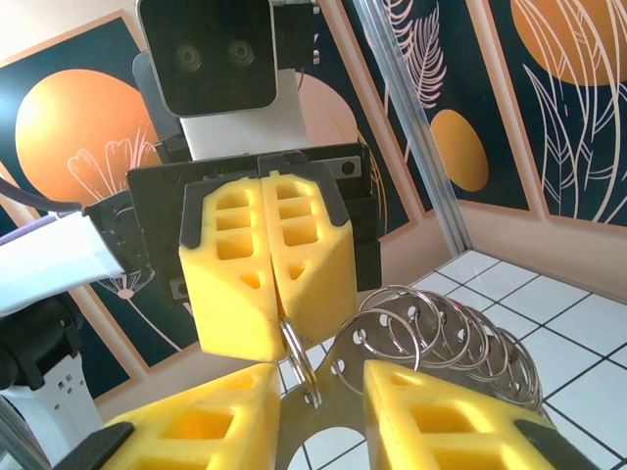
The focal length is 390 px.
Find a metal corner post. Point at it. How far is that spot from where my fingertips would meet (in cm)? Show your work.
Where the fingertips would meet: pixel (321, 381), depth ~ 9.3 cm
Metal corner post: pixel (432, 170), depth ~ 86.3 cm
Ahead = object depth - fingertip depth = 86.3 - 9.3 = 77.0 cm
Right of the fingertips ~ 26.4 cm
Down from the fingertips ~ -18.7 cm
Total distance = sqrt(ahead**2 + right**2 + down**2) = sqrt(77.0**2 + 26.4**2 + (-18.7)**2) = 83.5 cm
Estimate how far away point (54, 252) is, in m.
0.294
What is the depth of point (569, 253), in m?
0.635
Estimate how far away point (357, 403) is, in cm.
10.7
